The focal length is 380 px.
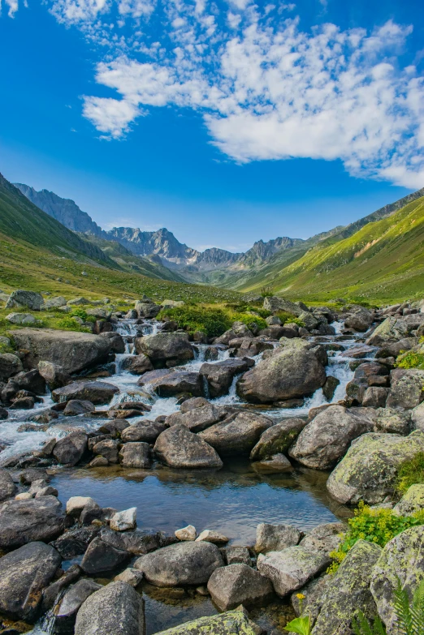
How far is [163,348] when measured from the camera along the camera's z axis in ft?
134

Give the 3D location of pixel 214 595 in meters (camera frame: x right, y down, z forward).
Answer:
(0.08, 7.97, 10.90)

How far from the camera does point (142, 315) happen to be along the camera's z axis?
62.3 meters

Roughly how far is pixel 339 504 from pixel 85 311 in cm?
4489

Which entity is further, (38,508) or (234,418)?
(234,418)

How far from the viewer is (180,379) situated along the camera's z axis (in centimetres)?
3278

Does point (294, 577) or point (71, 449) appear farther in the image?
point (71, 449)

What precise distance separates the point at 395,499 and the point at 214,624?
10.1 meters

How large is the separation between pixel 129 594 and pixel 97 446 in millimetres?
12881

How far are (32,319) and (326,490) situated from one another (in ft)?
121

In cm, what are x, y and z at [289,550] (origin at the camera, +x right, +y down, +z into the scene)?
(241, 724, 1183)

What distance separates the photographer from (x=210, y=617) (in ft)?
27.2

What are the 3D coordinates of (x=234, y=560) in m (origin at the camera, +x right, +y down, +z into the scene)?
(0.72, 7.83, 12.25)

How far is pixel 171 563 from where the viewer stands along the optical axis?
464 inches

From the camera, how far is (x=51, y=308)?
54062 mm

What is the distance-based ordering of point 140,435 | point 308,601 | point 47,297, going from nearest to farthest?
point 308,601
point 140,435
point 47,297

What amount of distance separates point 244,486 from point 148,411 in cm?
1281

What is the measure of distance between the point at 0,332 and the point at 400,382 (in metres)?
36.4

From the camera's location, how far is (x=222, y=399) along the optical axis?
33.3 meters

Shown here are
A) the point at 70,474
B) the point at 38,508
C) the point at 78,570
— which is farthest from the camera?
the point at 70,474

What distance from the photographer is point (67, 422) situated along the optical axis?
87.6 feet

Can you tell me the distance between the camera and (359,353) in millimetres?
37250
